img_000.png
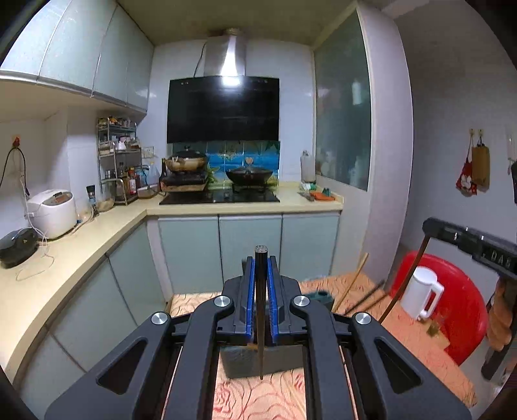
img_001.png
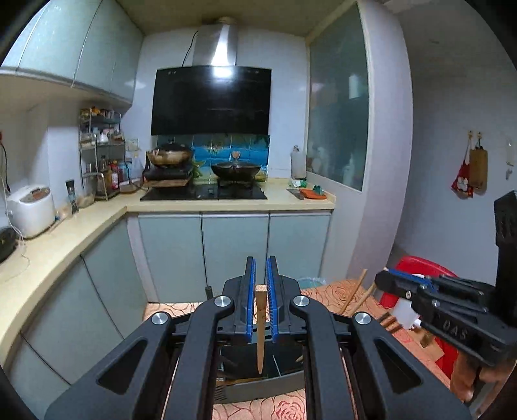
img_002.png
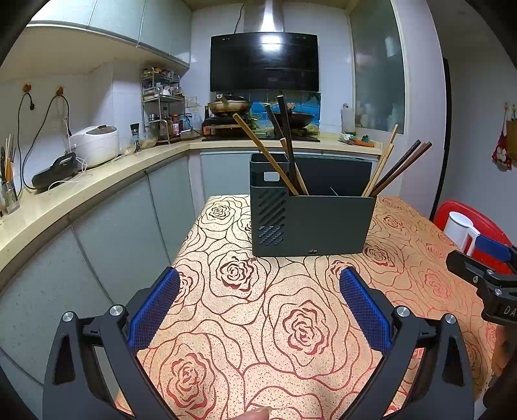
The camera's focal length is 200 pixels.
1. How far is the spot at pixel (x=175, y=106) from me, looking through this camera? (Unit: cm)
136.0 cm
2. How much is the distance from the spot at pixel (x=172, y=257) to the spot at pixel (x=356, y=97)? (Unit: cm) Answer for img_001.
134.1 cm
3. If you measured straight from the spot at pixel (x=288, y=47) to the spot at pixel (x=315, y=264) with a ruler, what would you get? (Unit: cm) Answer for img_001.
171.5 cm
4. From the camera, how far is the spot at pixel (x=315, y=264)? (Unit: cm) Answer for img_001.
125.2 cm
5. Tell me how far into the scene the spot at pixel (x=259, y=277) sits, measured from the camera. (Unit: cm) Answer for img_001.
120.9 cm
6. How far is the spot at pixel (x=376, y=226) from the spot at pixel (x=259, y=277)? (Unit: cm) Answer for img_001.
75.8 cm
